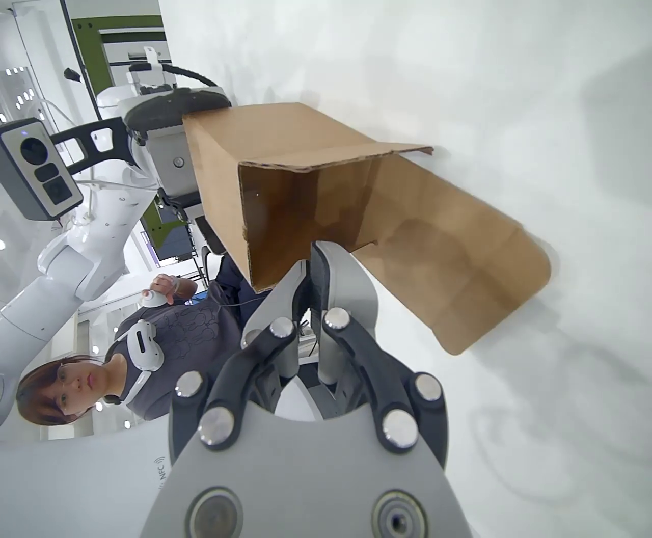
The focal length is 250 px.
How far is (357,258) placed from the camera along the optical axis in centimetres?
17.9

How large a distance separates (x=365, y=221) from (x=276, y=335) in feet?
0.337

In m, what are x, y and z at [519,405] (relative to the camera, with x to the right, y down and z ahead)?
(0.099, 0.072, 0.109)

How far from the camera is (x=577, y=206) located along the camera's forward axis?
6.9 cm

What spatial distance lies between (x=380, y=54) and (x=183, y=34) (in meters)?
0.392

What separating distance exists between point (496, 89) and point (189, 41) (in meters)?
0.421

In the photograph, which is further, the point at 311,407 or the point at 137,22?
the point at 137,22

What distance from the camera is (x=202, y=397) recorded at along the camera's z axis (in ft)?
0.210

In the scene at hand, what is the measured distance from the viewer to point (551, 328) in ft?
0.285

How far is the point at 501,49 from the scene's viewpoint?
0.070m

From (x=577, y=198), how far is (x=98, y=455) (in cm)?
50.7

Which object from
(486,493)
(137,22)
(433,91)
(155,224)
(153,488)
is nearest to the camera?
(433,91)

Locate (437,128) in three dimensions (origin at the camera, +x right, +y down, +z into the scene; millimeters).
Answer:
(50, -54, 98)

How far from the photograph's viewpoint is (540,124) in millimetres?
70

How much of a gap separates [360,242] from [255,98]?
17.6 cm

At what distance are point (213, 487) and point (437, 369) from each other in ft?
0.481

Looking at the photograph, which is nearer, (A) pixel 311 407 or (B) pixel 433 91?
(B) pixel 433 91

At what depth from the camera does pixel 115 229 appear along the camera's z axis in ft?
1.163

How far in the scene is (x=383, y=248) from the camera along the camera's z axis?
154 millimetres

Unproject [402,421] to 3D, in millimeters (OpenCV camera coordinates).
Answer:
(20, 39, 55)

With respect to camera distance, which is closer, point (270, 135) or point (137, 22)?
point (270, 135)

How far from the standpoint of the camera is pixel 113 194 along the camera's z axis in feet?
1.001

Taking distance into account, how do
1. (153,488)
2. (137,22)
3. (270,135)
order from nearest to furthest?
1. (270,135)
2. (153,488)
3. (137,22)
